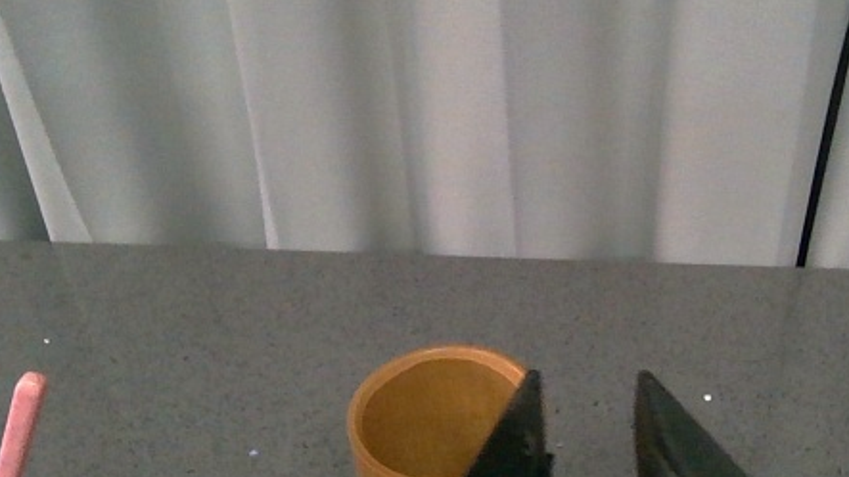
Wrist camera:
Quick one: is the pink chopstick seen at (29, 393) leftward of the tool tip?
Yes
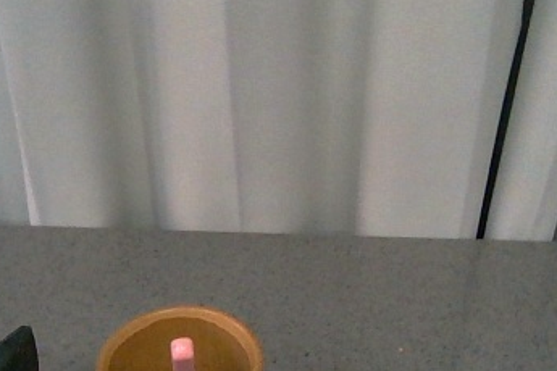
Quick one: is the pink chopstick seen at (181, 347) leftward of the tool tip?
Yes
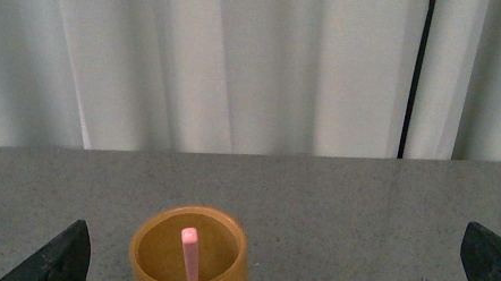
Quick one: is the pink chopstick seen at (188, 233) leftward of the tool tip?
Yes
